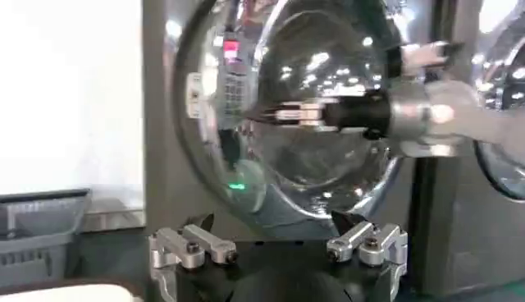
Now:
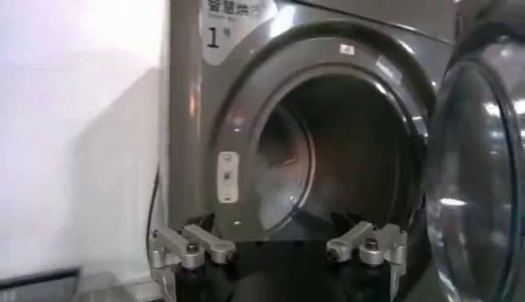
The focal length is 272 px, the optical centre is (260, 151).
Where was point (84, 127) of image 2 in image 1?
[86, 64]
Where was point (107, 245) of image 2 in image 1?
[114, 175]
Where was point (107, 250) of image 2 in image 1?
[113, 179]
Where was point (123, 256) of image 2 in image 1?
[128, 185]
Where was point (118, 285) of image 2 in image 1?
[125, 210]
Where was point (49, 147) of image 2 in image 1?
[55, 82]
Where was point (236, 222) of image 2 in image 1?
[205, 137]
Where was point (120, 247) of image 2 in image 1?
[125, 177]
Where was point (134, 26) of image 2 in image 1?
out of view
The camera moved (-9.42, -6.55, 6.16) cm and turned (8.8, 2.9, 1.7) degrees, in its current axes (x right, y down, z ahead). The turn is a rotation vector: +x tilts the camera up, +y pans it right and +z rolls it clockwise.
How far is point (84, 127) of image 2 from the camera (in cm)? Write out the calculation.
In image 1: (86, 64)
Lens distortion: small
Corrected for the turn = (86, 64) rotated by (-8.8, -2.9, -1.7) degrees = (71, 111)
Disparity in y = 111 - 127 = -16 px
Pixels from centre = 111 - 151 = -40 px
Depth = (focal length * move down - pixels from centre * move ahead) / disparity = (272 * (-6.55) - (-40) * 6.16) / (-16) = (-1781.6 - (-246.4)) / (-16) = -1535.2 / (-16) = 96.0 cm
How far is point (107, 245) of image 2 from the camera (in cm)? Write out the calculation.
In image 1: (114, 175)
Lens distortion: small
Corrected for the turn = (114, 175) rotated by (-8.8, -2.9, -1.7) degrees = (93, 224)
Disparity in y = 224 - 245 = -21 px
Pixels from centre = 224 - 151 = 73 px
Depth = (focal length * move down - pixels from centre * move ahead) / disparity = (272 * (-6.55) - 73 * 6.16) / (-21) = (-1781.6 - 449.68) / (-21) = -2231.28 / (-21) = 106.3 cm
